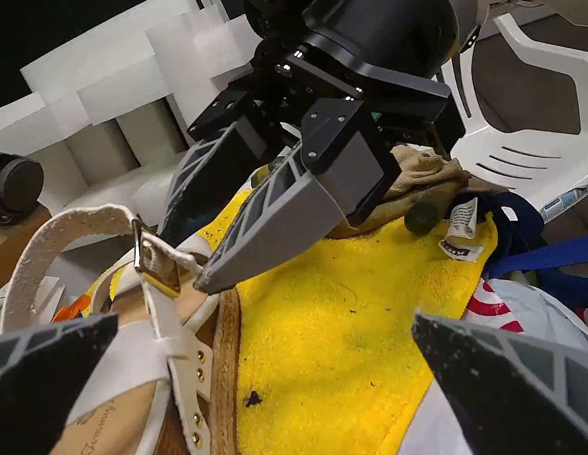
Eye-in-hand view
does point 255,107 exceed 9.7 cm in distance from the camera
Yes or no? Yes
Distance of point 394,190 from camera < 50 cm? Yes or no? Yes
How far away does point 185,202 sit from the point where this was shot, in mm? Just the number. 212
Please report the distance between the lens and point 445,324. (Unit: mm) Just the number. 103
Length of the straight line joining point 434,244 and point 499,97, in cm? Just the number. 213.3
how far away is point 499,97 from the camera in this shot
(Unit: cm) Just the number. 212.1
